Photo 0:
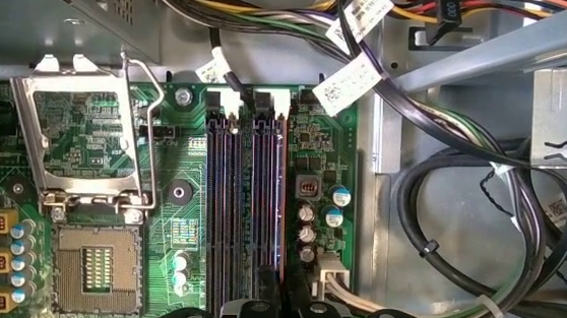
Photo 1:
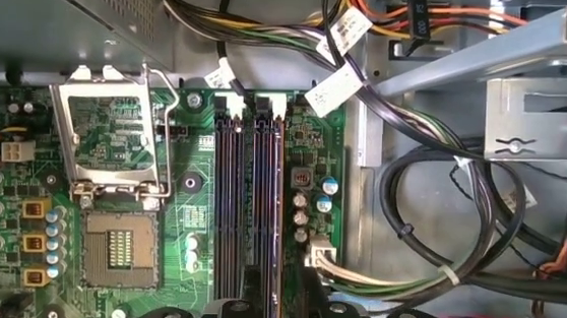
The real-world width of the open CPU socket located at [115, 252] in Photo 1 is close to 3.8 cm.
